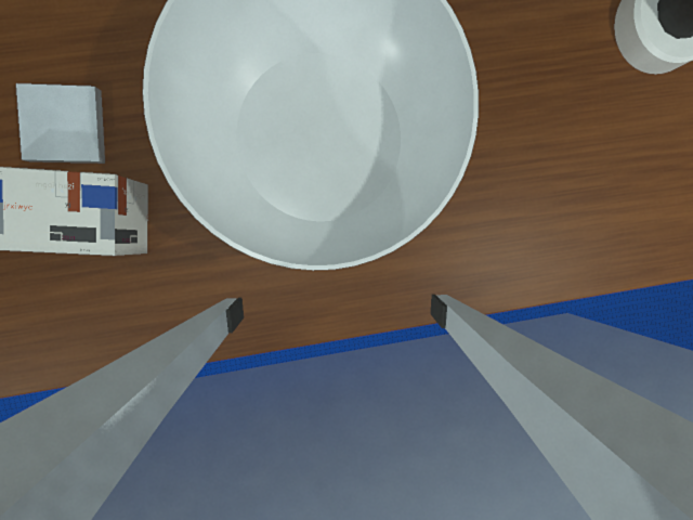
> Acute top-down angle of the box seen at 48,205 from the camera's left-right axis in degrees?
About 3°.
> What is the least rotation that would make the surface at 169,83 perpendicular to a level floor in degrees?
About 14°.
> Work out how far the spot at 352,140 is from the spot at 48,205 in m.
About 0.245 m.
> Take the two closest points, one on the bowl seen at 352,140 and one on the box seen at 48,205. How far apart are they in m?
About 0.053 m.
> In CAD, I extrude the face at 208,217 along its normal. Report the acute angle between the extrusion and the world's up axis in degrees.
About 80°.
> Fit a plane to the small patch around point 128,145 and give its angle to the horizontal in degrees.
About 0°.
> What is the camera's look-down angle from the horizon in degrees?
About 85°.
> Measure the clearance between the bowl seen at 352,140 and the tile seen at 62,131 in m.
About 0.093 m.
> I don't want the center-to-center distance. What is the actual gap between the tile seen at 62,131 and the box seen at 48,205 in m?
About 0.013 m.
